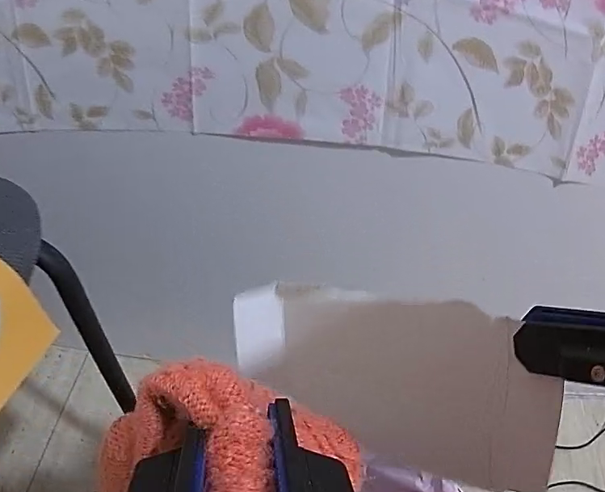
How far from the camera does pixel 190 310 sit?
0.72 metres

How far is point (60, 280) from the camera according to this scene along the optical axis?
1.093ft

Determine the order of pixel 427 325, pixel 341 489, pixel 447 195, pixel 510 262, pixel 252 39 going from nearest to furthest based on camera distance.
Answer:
pixel 341 489 → pixel 427 325 → pixel 252 39 → pixel 447 195 → pixel 510 262

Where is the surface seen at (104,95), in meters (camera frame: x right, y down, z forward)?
(-0.226, -0.181, 0.534)

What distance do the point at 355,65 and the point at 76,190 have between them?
0.39 m

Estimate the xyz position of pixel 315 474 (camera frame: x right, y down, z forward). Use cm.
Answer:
(0.3, 4.3, 8.7)

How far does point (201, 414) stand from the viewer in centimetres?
10.5

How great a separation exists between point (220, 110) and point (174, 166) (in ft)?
0.32

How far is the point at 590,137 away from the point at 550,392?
0.49 m

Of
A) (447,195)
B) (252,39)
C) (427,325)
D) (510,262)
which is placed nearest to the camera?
(427,325)

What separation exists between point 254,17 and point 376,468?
0.46 meters

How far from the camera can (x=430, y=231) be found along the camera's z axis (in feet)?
2.04

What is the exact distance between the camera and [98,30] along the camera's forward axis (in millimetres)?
488

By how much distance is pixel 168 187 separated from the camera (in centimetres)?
60.5

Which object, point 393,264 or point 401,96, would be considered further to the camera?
point 393,264

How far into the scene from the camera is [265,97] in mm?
533

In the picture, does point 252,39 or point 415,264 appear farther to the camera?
point 415,264

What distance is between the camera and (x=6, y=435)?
24.95 inches

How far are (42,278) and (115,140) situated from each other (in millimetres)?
285

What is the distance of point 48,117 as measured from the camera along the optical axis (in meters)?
0.55

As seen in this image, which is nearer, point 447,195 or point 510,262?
point 447,195

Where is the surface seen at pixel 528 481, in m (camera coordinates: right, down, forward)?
(0.093, 0.090, 0.168)

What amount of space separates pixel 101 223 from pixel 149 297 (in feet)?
0.46
